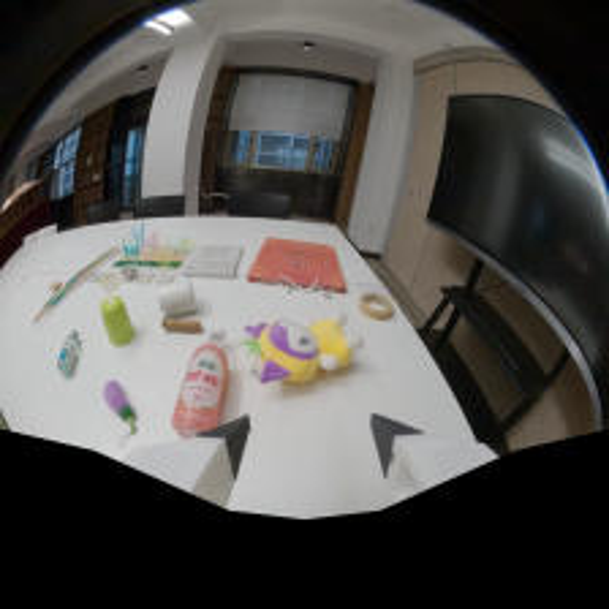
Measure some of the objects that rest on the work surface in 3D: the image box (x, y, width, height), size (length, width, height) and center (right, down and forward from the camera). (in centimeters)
1. pink bottle: [171, 334, 57, 104], [20.2, 6.3, 6.7], [-15.0, 12.4, 34.0] cm
2. yellow purple plush toy: [245, 313, 119, 70], [19.2, 12.7, 9.0], [-0.3, 8.4, 41.8] cm

